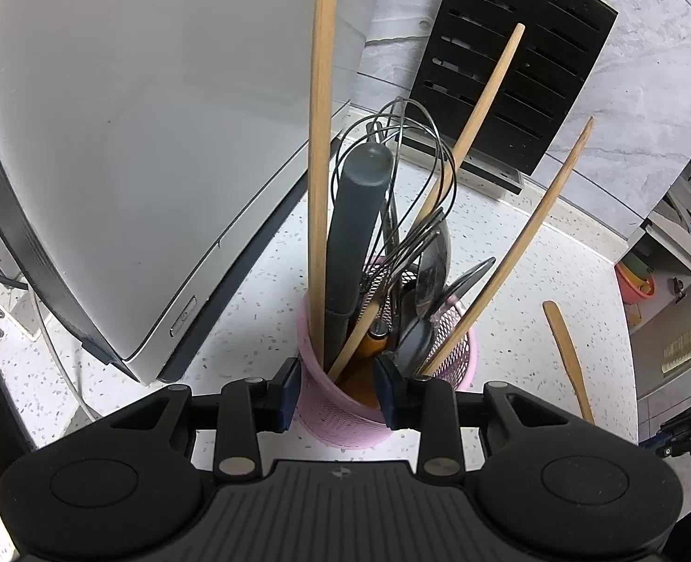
- distance from camera to pixel (570, 319)?
- I'd estimate 32.4 cm.
- Distance of pixel (313, 309) from camera < 5.7 cm? True or false?
- False.
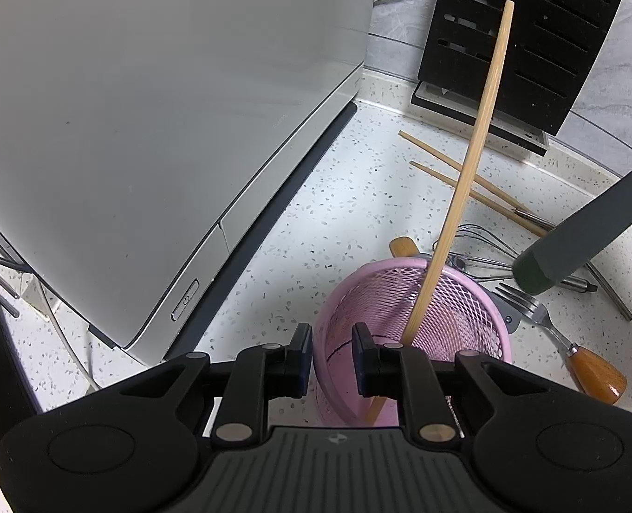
- distance from camera to pixel (570, 356)?
- I'd estimate 21.0 cm.
- Distance of pixel (442, 152) from camera < 50 cm? True or false?
- True.
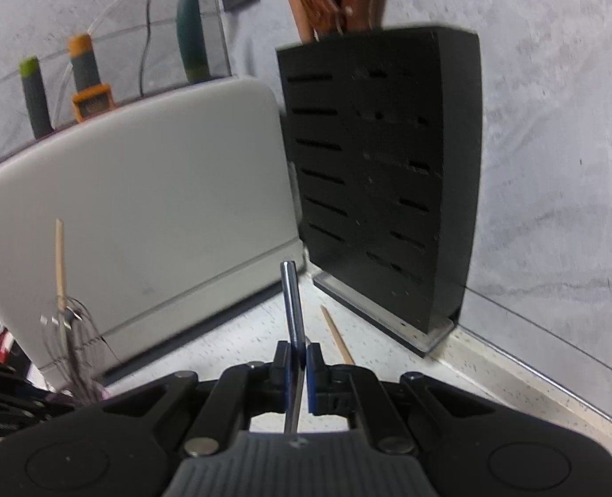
- distance from camera to pixel (229, 36)?
- I'd estimate 39.0 cm.
- Distance of pixel (264, 134) from camera < 70 cm? True or false?
- True.
